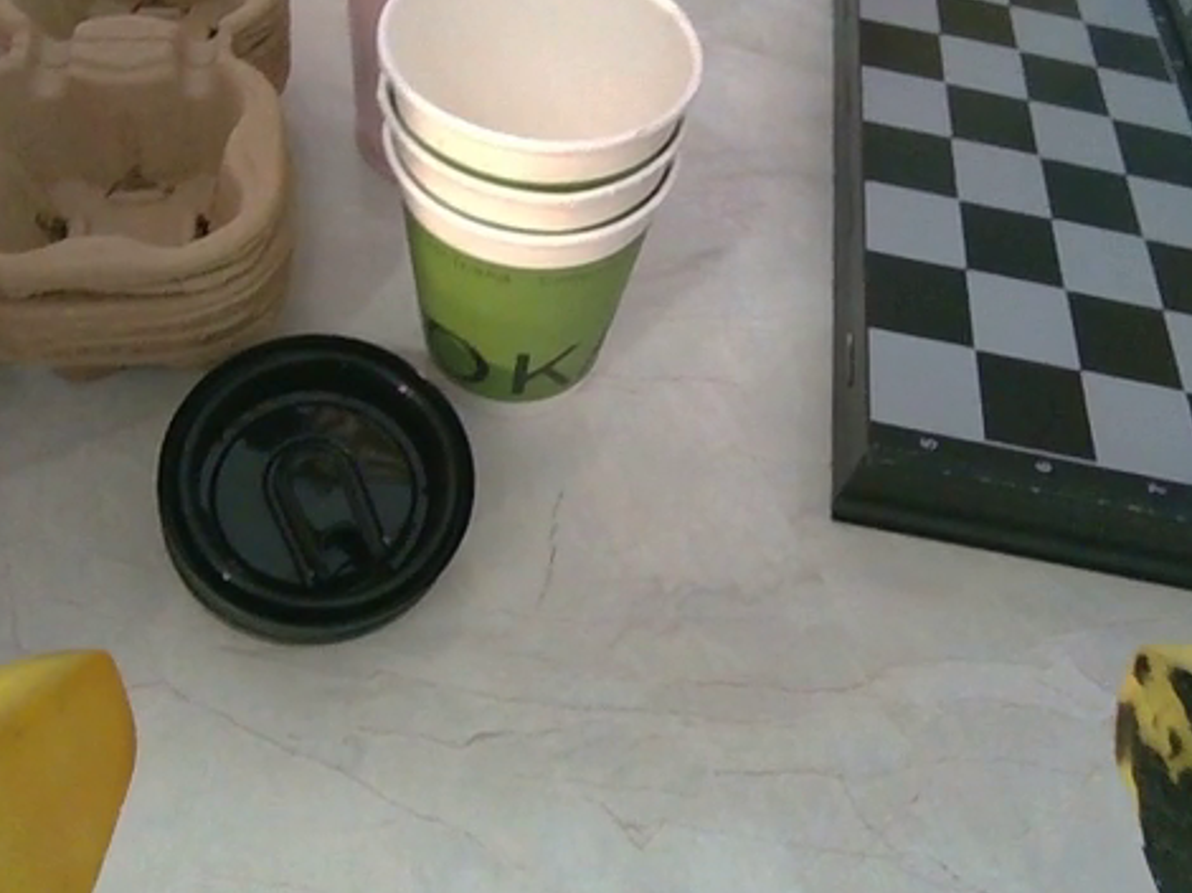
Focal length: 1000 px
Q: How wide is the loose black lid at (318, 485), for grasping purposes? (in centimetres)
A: I'd put it at 9.1cm.
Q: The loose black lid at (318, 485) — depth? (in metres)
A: Close to 0.308m.
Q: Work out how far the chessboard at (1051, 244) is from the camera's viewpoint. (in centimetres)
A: It's about 40.4cm away.
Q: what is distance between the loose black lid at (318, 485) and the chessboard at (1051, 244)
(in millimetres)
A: Estimated: 298mm.
